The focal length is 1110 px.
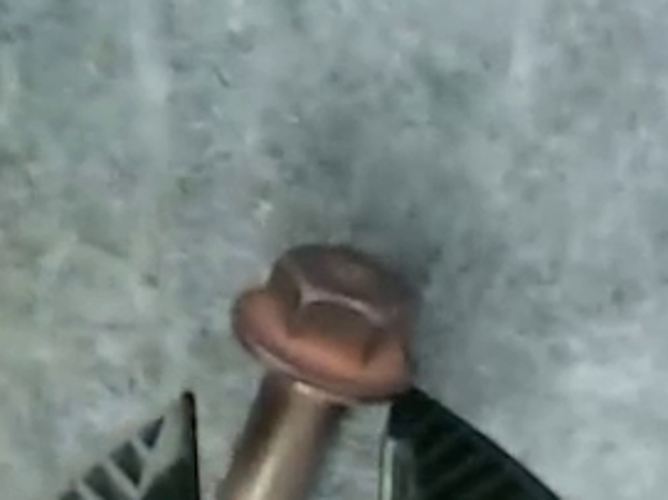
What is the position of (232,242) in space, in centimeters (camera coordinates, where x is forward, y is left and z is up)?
(12.5, 1.1, 0.1)

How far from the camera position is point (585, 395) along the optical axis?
0.12 meters

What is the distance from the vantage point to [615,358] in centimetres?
12.1

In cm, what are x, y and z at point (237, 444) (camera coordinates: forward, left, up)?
(12.1, 1.1, -2.1)

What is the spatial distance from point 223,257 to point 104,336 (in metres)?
0.02

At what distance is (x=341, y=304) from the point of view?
0.11 m

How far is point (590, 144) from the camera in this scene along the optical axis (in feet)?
0.38

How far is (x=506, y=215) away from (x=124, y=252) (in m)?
0.04

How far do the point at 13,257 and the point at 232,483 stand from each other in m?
0.04

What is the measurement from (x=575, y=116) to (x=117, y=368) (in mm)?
60

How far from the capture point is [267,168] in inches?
4.82

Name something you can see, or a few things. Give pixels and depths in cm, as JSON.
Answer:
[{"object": "copper bolt", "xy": [260, 493], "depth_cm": 11.9}]

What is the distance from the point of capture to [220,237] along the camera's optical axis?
125mm

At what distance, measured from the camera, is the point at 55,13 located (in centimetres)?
12.2

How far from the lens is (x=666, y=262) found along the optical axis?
0.12 metres
